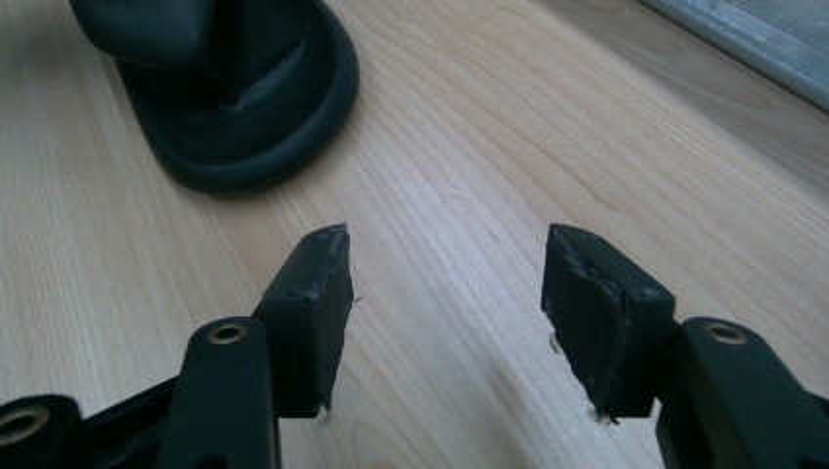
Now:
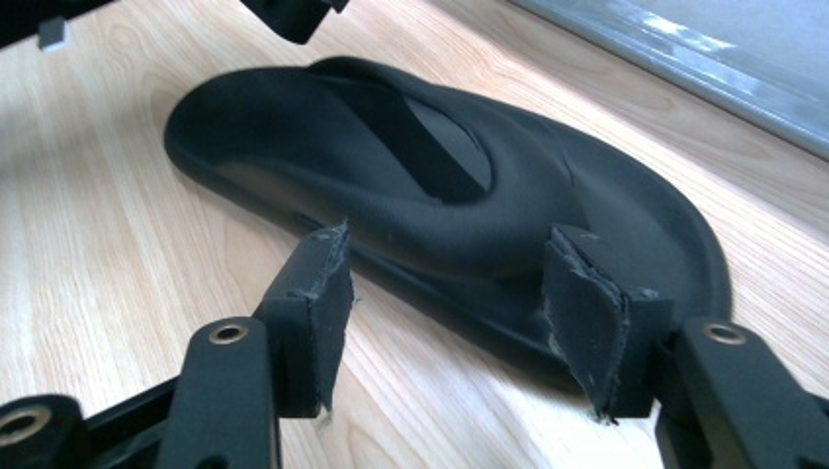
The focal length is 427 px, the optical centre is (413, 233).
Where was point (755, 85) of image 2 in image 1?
[770, 32]
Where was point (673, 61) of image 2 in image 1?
[688, 3]
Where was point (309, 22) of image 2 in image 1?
moved
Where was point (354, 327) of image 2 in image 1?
hidden
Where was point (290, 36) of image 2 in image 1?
moved
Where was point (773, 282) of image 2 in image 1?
[757, 232]
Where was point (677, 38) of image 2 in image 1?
out of view
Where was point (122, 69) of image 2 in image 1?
out of view
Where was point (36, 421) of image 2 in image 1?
on the gripper
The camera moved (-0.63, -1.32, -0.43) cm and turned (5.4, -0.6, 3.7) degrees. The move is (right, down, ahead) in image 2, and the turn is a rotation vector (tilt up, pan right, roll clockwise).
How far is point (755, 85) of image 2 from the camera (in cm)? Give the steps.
Match in image 1: (770, 32)
Lens distortion: small
Corrected for the turn = (770, 32) rotated by (-5.4, 0.6, -3.7) degrees = (751, 56)
Shift in y = 56 - 85 = -29 px
Pixels from centre = 56 - 233 = -177 px
Depth = (focal length × move down - pixels from centre × move ahead) / shift = (427 × (-1.32) - (-177) × (-0.43)) / (-29) = (-563.64 - 76.11) / (-29) = -639.75 / (-29) = 22.1 cm
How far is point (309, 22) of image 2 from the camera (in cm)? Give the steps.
Match in image 1: it moved, so can't triangulate
Depth by eye ≈ 17.0 cm
